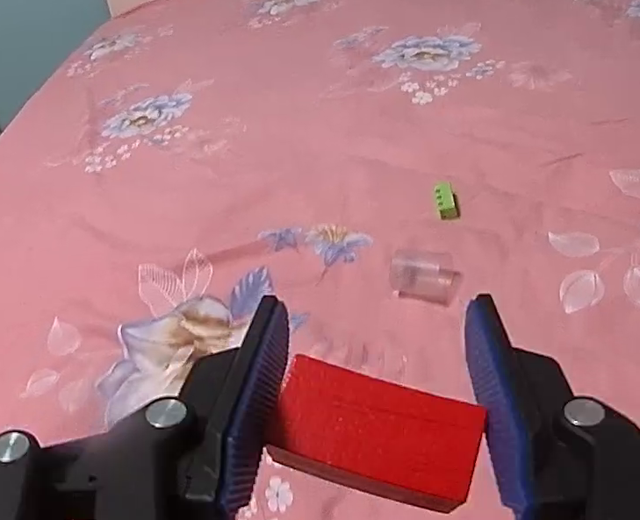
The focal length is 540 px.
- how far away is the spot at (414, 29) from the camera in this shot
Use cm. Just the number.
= 113.6
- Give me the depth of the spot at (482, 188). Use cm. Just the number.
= 65.4
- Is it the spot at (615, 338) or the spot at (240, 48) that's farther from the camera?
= spot at (240, 48)
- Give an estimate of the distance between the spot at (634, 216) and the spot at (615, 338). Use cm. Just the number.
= 18.9
